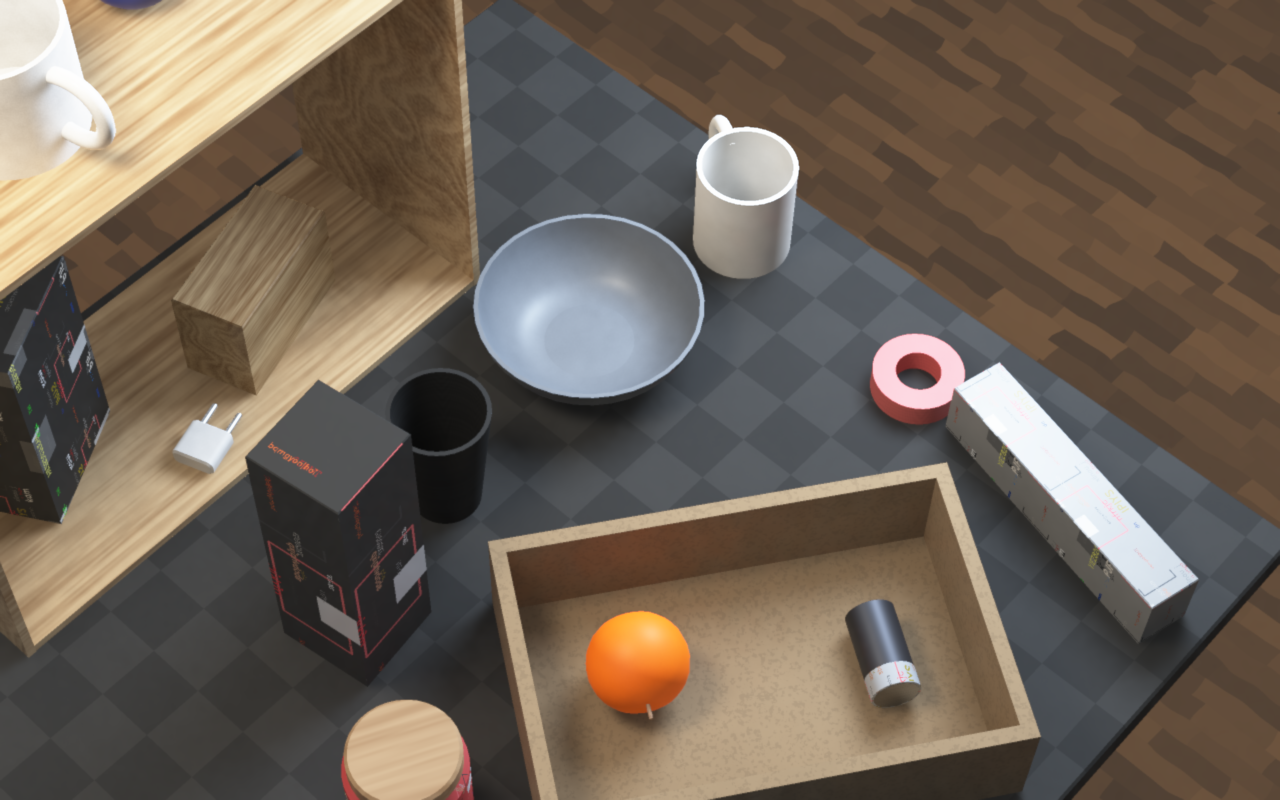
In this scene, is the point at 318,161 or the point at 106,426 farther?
the point at 318,161

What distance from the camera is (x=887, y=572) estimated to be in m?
1.544

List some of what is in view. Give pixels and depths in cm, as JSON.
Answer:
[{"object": "block", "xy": [254, 289], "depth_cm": 156.7}]

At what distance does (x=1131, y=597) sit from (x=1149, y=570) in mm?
21

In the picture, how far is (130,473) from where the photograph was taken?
1576mm

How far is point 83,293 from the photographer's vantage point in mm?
2537

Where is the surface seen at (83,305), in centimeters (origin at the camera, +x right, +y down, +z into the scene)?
(-60.2, -10.2, 252.8)

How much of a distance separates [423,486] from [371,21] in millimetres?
311

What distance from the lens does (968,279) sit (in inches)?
101.04

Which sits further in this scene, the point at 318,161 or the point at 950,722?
the point at 318,161

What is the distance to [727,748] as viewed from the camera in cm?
146.9

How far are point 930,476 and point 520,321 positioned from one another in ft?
1.069

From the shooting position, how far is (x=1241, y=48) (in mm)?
2771

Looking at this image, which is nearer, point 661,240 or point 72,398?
point 72,398

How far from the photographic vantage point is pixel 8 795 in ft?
4.745

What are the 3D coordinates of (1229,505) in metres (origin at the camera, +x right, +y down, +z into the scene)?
(0.399, 0.071, 1.582)

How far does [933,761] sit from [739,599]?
19.5 cm

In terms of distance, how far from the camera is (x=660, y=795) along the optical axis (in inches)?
53.97
